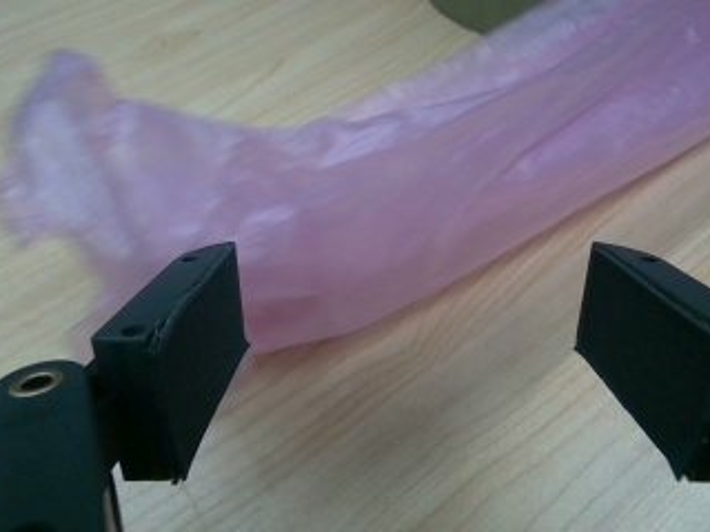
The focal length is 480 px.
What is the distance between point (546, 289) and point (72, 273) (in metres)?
0.179

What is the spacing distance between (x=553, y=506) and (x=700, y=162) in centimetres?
15.4

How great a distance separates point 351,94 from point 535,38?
0.309ft

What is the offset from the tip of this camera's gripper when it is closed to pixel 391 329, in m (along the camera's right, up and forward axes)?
(-0.001, -0.014, 0.051)

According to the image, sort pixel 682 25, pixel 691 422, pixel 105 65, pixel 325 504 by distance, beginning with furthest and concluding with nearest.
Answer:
pixel 105 65, pixel 682 25, pixel 325 504, pixel 691 422

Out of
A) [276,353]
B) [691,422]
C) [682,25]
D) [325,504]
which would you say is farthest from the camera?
[682,25]

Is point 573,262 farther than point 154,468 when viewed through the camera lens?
Yes

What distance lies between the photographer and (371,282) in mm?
167

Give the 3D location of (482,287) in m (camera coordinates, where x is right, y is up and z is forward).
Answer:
(0.045, -0.007, 0.169)

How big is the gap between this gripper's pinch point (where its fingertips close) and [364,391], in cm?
5.2

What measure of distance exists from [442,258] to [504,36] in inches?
5.47

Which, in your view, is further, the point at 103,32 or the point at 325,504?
the point at 103,32

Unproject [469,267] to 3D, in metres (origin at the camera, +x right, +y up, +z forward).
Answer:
(0.042, 0.000, 0.173)

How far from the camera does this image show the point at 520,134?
0.636 ft

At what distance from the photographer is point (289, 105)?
0.781 feet

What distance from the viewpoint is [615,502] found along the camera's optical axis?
0.416 ft

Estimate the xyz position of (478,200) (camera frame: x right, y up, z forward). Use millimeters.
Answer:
(46, 24, 178)

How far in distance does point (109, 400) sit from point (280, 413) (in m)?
0.089

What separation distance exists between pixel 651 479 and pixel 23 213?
0.253 metres

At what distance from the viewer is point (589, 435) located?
0.137 meters

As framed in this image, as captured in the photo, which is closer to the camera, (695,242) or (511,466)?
(511,466)

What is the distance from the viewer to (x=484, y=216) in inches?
6.94

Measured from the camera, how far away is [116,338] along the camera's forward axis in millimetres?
66

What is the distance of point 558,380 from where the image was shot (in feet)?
0.484

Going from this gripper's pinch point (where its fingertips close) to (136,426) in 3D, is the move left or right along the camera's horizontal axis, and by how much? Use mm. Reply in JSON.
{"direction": "left", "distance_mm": 45}

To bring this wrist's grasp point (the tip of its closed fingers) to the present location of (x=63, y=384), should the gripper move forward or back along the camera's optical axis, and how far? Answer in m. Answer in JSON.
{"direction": "back", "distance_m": 0.049}

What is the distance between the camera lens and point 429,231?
0.569ft
